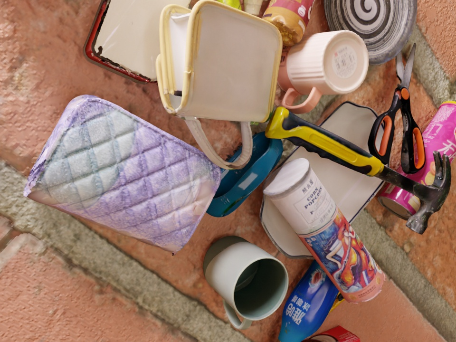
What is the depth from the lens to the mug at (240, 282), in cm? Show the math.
Opposite edges: (223, 236), (268, 315)
Physical size across the view ≈ 12.3 cm
Apparent size = sqrt((268 - 223)^2 + (315 - 236)^2) = 91 px
Focal length ≈ 440 px
Depth = focal length * physical size / apparent size = 440 * 12.3 / 91 = 59.5 cm
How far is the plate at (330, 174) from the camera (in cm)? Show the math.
Opposite edges: (263, 228), (377, 116)
Physical size across the view ≈ 24.3 cm
Apparent size = sqrt((377 - 263)^2 + (228 - 116)^2) = 160 px
Depth = focal length * physical size / apparent size = 440 * 24.3 / 160 = 66.8 cm
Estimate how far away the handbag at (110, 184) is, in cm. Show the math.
Opposite edges: (47, 139), (202, 216)
Physical size across the view ≈ 20.2 cm
Apparent size = sqrt((202 - 47)^2 + (216 - 139)^2) = 173 px
Depth = focal length * physical size / apparent size = 440 * 20.2 / 173 = 51.4 cm
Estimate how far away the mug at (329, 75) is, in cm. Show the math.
Opposite edges: (278, 71), (367, 71)
Physical size across the view ≈ 11.9 cm
Apparent size = 367 - 278 = 89 px
Depth = focal length * physical size / apparent size = 440 * 11.9 / 89 = 58.8 cm
